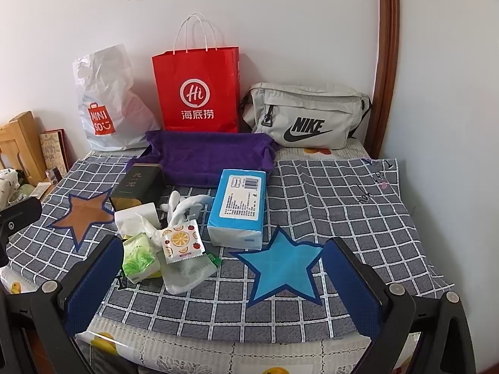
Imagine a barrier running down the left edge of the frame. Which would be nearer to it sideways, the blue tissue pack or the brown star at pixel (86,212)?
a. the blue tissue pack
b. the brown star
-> b
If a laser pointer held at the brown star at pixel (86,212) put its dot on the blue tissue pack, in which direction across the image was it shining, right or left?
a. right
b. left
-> a
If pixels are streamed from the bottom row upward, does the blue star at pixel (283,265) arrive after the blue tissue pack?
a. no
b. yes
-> a
